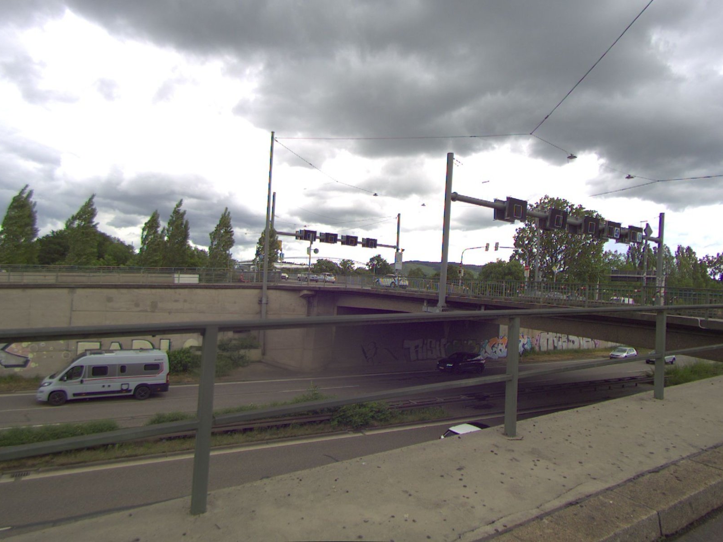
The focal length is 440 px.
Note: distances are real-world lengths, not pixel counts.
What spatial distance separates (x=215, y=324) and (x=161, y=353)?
8.03 meters

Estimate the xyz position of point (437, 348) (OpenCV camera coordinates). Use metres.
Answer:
(7.56, 7.57, 45.22)

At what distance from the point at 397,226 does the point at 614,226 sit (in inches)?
1308

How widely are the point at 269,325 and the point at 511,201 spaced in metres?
20.1

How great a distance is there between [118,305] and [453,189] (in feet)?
75.6

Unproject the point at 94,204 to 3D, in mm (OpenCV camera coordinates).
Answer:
(-23709, -5657, 38510)

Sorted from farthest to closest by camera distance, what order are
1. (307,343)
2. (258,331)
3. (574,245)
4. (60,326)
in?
(574,245) > (307,343) > (258,331) > (60,326)

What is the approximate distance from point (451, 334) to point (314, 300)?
16.3 metres

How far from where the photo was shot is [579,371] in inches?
1654

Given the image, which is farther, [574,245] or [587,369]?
[574,245]

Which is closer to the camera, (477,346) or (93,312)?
(93,312)

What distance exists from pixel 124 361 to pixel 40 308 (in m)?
8.20

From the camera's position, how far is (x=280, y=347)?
3582 cm

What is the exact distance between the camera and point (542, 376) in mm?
38240

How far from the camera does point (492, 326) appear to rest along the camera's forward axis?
50.1m

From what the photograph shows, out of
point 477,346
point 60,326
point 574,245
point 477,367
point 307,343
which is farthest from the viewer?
point 574,245

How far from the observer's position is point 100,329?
2890cm

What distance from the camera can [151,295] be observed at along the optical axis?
30.6 meters

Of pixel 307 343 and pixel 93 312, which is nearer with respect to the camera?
pixel 93 312

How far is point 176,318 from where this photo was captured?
31546 millimetres

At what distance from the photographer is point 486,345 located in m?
49.5

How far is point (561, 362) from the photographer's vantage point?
47.9m

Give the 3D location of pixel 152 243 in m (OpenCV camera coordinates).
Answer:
(-19.20, -2.41, 39.92)
